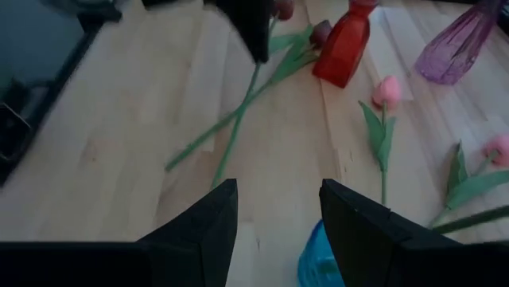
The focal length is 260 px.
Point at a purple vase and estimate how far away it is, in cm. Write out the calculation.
Pixel: (446, 60)
Endpoints: (450, 25), (478, 52)
Apparent span = √((478 − 450)² + (52 − 25)²) = 39 px
Real span ≈ 5.4 cm
Depth = focal length × real span ÷ apparent span = 260 × 5.4 ÷ 39 = 36.0 cm
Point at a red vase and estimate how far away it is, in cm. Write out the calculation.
Pixel: (336, 64)
Endpoints: (332, 31), (364, 46)
Apparent span = √((364 − 332)² + (46 − 31)²) = 35 px
Real span ≈ 4.5 cm
Depth = focal length × real span ÷ apparent span = 260 × 4.5 ÷ 35 = 33.4 cm
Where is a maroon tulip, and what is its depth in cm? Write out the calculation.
Pixel: (324, 25)
Endpoints: (313, 47), (326, 20)
Apparent span = √((326 − 313)² + (47 − 20)²) = 30 px
Real span ≈ 4.7 cm
Depth = focal length × real span ÷ apparent span = 260 × 4.7 ÷ 30 = 40.7 cm
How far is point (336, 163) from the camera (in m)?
0.292
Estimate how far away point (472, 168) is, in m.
0.305
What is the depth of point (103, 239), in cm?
22.6
